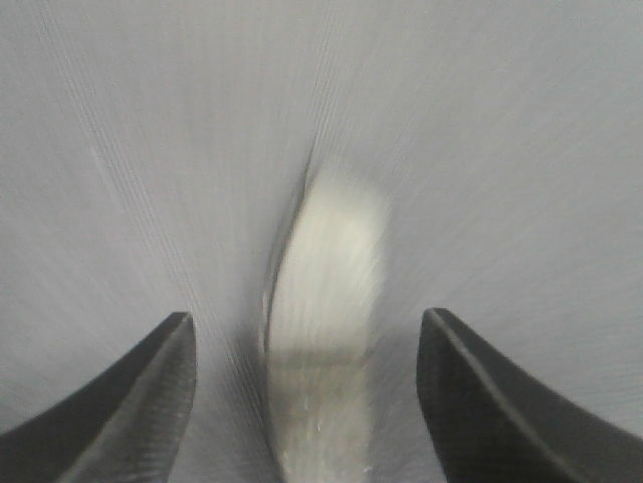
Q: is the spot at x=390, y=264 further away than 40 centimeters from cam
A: no
